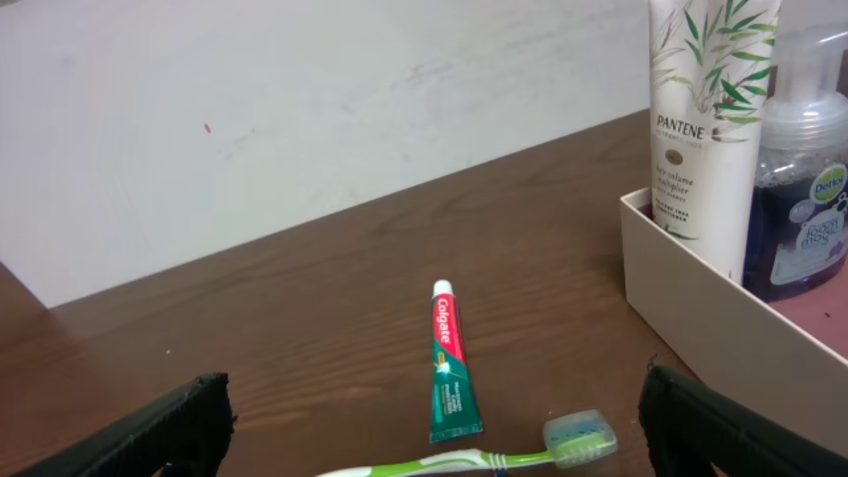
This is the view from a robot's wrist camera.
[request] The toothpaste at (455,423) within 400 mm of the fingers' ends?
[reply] Yes.
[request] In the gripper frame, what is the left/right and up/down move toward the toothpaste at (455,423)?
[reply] Right 18 mm and down 154 mm.
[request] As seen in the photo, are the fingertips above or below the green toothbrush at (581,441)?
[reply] Above.
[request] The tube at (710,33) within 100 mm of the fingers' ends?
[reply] No.
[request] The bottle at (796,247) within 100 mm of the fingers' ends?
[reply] No.
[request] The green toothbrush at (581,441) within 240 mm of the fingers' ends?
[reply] Yes.
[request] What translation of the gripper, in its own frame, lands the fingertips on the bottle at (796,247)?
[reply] Right 226 mm, down 46 mm and forward 161 mm.
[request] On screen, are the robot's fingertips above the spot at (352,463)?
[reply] Yes.
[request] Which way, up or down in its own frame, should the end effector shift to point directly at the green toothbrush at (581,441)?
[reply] Down.
